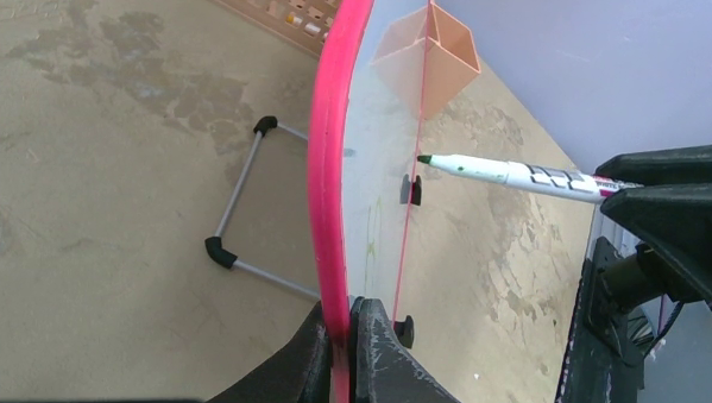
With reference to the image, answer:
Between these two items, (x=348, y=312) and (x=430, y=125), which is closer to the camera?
(x=348, y=312)

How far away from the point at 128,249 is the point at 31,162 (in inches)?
3.04

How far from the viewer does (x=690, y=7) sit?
2.354 ft

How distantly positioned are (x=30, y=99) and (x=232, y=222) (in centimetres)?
15.1

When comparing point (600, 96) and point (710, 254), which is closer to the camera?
point (710, 254)

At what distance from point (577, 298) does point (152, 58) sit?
0.545 metres

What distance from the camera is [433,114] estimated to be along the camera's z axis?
0.633m

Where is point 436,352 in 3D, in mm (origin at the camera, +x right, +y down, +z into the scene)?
(71, 132, 438)

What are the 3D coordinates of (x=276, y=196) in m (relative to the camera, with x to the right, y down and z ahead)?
(-0.065, -0.003, 0.423)

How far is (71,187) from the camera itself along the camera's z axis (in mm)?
326

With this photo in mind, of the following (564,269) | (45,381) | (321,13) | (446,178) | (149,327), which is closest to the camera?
(45,381)

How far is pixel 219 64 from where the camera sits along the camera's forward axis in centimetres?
46.3

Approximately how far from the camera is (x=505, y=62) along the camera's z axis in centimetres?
88.1

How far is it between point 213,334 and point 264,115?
0.209 meters

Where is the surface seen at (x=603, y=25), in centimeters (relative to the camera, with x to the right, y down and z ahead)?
(38.3, -27.2, 78.2)

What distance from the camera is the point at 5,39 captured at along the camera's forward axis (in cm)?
35.4

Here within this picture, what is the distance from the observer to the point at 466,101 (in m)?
0.733

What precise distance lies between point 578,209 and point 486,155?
198 millimetres

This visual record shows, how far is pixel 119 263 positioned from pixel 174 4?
26.3 cm

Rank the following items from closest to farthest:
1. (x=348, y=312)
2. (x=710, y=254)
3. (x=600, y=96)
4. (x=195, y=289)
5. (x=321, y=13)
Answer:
(x=348, y=312), (x=710, y=254), (x=195, y=289), (x=321, y=13), (x=600, y=96)

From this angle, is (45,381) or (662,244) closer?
(662,244)

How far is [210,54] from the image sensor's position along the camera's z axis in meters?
0.465

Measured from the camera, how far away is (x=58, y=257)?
0.300 meters
